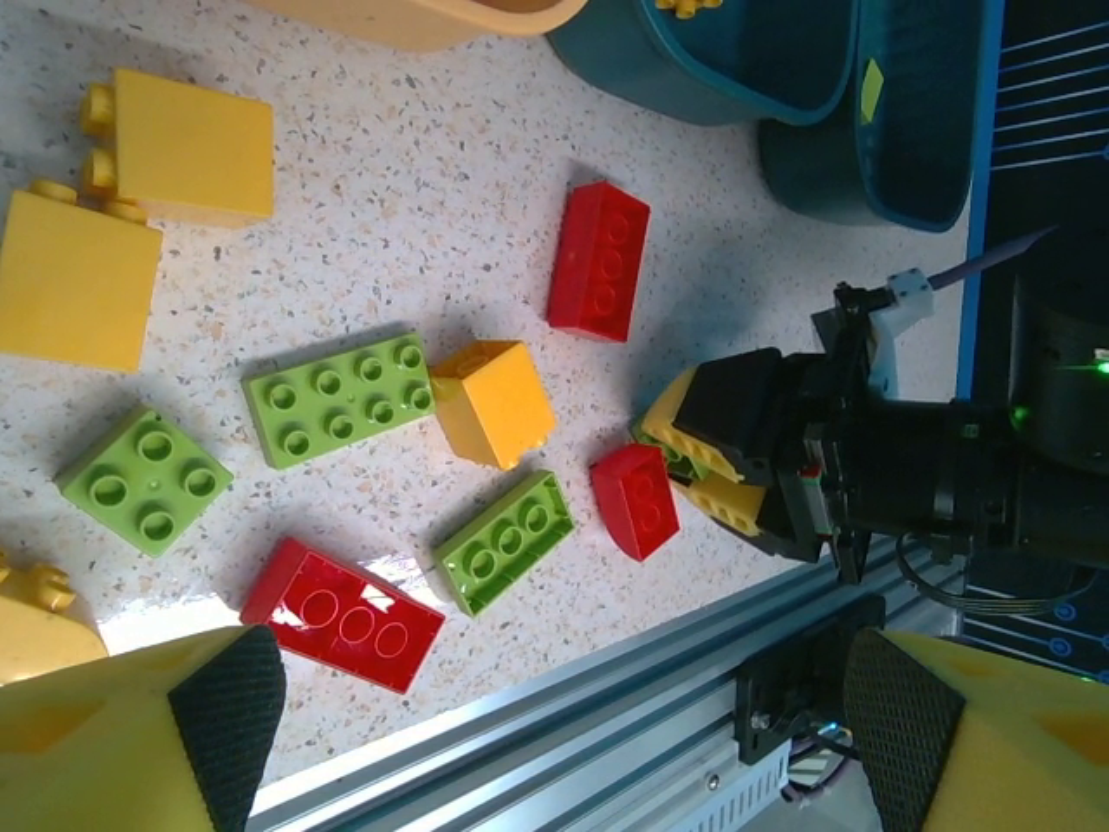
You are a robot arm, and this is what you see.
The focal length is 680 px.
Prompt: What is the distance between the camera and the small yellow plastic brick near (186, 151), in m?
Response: 0.177

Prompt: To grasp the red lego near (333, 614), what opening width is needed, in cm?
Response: 3.3

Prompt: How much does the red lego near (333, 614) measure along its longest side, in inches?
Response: 2.6

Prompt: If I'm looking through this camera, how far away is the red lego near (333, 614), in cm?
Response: 22.7

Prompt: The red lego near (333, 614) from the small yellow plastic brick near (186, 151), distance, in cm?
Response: 14.8

